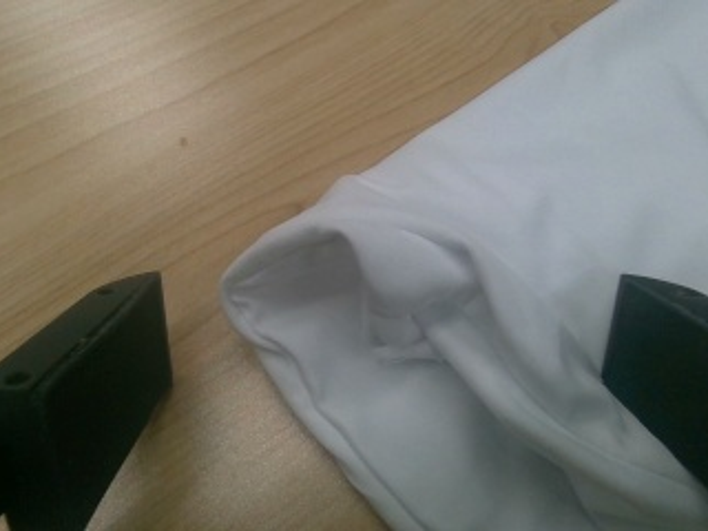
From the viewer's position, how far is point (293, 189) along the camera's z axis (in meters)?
0.120

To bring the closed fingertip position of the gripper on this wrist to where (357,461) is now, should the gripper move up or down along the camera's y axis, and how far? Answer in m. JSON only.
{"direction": "down", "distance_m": 0.025}

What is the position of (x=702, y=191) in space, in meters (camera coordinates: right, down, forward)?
(0.078, -0.017, 0.108)

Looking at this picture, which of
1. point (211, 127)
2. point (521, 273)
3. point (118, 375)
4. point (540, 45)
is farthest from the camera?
point (540, 45)

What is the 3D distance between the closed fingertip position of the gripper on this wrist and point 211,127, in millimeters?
66

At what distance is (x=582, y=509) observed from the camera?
76mm

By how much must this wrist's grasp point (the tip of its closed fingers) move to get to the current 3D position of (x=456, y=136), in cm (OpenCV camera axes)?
(1.7, -3.8, 0.0)

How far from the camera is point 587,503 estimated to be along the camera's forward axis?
0.076m

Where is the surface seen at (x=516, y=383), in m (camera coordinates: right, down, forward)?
(0.028, 0.020, 0.083)

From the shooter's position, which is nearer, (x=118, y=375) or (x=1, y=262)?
(x=118, y=375)

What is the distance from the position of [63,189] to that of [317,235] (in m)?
0.075

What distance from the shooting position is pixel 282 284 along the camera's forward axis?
0.088m

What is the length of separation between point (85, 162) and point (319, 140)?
61 millimetres

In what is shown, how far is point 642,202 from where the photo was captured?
10.5 centimetres

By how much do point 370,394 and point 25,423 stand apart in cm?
5.0

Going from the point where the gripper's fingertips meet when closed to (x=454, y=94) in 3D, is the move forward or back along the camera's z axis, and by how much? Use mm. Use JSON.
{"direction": "forward", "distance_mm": 24}

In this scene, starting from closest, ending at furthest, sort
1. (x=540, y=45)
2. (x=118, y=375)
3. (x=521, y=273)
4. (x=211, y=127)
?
(x=118, y=375) → (x=521, y=273) → (x=211, y=127) → (x=540, y=45)

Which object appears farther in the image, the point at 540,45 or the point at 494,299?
the point at 540,45

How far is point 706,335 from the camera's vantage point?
68mm

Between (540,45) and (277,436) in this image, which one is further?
(540,45)

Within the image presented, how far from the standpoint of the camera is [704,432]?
69mm

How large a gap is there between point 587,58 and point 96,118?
0.136 meters

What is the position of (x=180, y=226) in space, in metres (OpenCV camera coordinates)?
(-0.042, -0.009, 0.114)

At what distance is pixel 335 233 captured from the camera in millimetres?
83

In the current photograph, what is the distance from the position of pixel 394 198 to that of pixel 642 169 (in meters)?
0.059

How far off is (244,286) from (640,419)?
7.1 cm

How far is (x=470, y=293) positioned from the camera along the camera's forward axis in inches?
3.45
